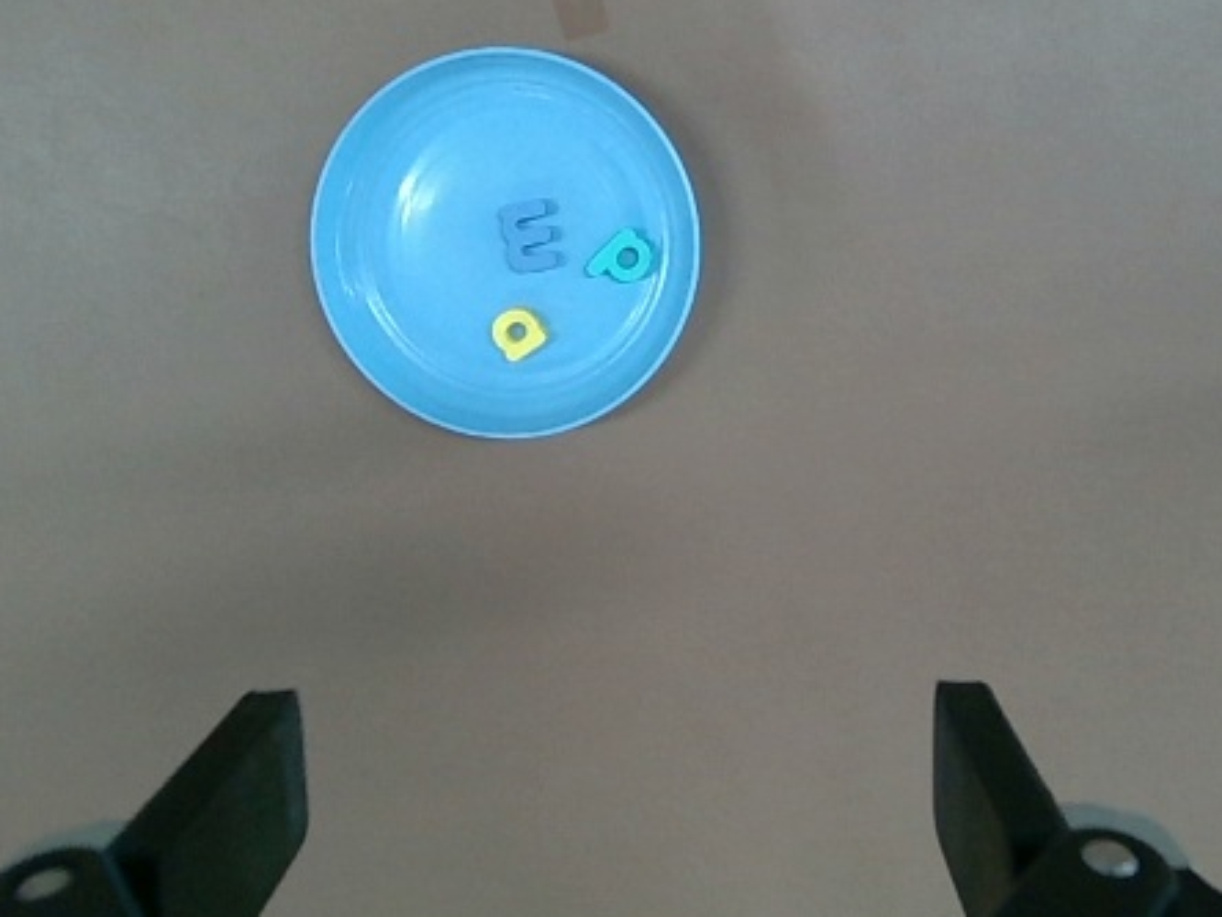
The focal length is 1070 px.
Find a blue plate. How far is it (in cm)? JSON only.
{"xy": [411, 216], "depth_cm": 55.8}
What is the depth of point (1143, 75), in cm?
55.1
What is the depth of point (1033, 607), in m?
0.583
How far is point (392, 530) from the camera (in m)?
0.582
